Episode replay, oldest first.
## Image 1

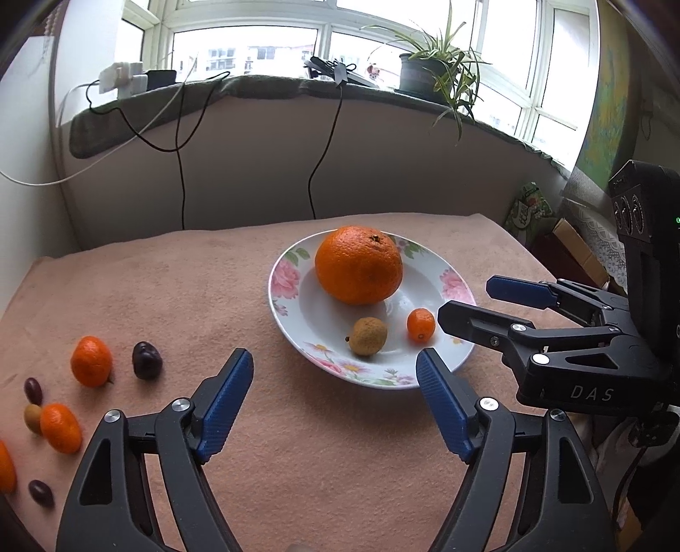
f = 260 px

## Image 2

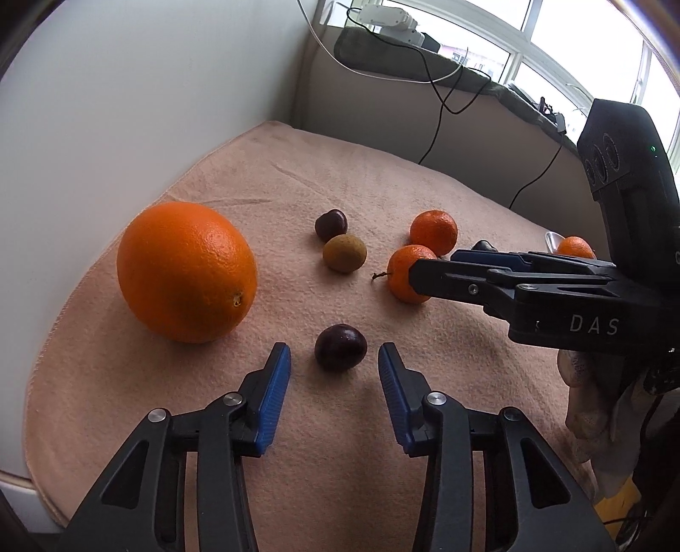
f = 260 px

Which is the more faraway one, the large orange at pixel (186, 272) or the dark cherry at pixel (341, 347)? The dark cherry.
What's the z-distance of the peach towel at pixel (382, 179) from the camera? Approx. 27 cm.
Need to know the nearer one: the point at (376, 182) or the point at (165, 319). The point at (165, 319).
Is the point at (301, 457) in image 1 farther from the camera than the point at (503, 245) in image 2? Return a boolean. False
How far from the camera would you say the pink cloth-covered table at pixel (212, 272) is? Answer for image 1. Approx. 24 cm.
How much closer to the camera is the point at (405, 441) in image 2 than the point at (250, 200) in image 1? 35 cm.
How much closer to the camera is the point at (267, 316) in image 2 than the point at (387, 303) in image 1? 10 cm.
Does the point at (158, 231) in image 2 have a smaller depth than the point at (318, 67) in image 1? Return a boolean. True
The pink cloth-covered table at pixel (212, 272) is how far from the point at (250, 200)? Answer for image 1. Approx. 22 cm.
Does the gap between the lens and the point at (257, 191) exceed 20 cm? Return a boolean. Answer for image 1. True
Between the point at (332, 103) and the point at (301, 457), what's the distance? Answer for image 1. Approx. 46 cm.
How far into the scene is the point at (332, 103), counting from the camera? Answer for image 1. Approx. 36 cm.
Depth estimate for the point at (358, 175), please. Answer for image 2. Approx. 26 cm.
